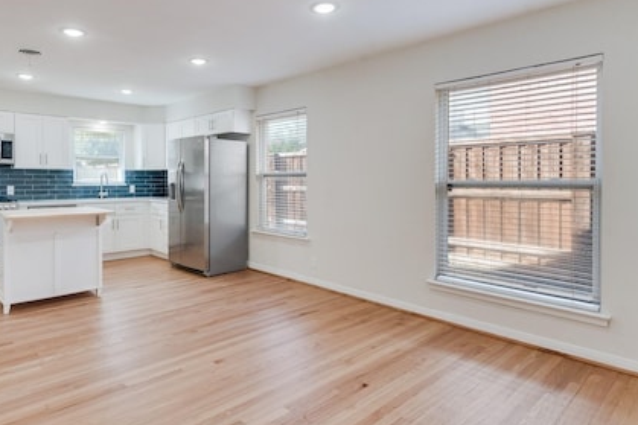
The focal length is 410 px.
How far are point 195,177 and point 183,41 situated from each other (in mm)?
2144

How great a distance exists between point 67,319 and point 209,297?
1323mm

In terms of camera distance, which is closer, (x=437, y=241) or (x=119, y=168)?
(x=437, y=241)

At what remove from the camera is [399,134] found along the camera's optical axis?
3934mm

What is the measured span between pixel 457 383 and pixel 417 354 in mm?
411

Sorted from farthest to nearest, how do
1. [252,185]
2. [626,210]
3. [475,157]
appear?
[252,185] > [475,157] > [626,210]

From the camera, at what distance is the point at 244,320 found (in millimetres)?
3609

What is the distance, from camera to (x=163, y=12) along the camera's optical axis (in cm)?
270

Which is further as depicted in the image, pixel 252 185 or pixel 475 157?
pixel 252 185

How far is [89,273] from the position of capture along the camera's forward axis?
4028 mm

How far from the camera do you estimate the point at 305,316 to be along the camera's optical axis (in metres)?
3.82

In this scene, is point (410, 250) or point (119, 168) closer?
point (410, 250)

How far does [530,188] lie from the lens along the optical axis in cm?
331

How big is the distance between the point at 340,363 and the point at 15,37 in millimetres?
3637

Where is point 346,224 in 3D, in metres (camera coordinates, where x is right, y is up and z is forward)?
(0.26, -0.11, 4.46)

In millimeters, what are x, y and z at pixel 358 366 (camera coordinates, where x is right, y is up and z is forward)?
(233, -991, 2883)

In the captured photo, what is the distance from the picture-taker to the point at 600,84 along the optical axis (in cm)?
297

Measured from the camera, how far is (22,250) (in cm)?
355

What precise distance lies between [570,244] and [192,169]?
13.1ft

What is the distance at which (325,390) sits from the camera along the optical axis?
2.54 m

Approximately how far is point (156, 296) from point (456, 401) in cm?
297

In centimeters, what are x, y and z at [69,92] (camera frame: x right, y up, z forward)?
(-348, 167, 516)

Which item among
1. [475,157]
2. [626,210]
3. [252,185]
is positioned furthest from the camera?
[252,185]
